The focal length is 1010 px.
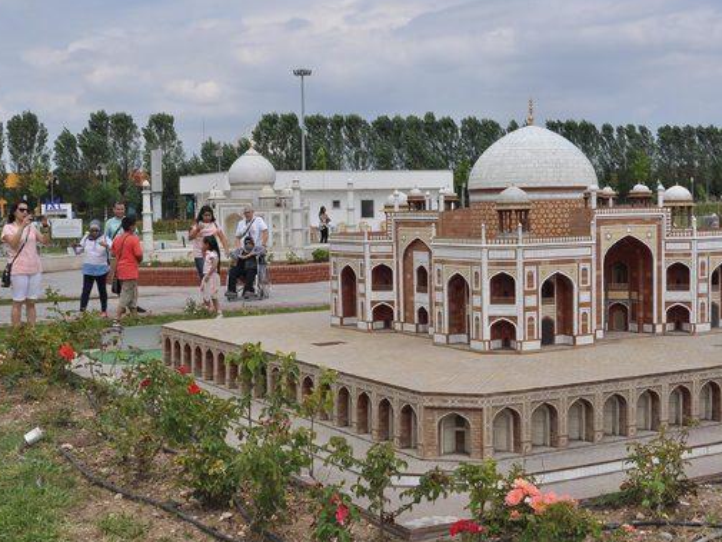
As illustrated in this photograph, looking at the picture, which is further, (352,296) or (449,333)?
(352,296)

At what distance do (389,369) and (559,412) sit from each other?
260cm

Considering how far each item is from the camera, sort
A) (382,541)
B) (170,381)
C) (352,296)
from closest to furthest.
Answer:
(382,541), (170,381), (352,296)

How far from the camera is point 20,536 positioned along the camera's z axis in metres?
9.83

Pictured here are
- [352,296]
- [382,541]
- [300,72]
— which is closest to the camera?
[382,541]

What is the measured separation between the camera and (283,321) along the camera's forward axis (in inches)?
810

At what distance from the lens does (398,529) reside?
373 inches

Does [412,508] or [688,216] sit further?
[688,216]

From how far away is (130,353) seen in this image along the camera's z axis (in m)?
18.3

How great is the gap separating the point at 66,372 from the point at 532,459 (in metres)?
8.00

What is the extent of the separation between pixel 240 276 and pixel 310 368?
46.0 feet

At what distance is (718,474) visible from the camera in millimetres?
11187

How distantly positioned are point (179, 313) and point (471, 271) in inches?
441

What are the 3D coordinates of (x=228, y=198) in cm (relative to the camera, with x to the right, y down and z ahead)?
(-538, -295, 4113)

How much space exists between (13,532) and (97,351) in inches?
390

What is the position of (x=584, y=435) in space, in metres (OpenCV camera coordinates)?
(2.92, 2.15, 13.15)

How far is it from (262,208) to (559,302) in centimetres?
2483

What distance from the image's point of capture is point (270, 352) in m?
15.9

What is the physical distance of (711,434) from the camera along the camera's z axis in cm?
1337

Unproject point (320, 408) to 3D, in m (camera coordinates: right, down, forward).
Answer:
(-0.41, 1.41, 10.41)

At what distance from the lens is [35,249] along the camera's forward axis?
725 inches

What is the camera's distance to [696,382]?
45.1 ft
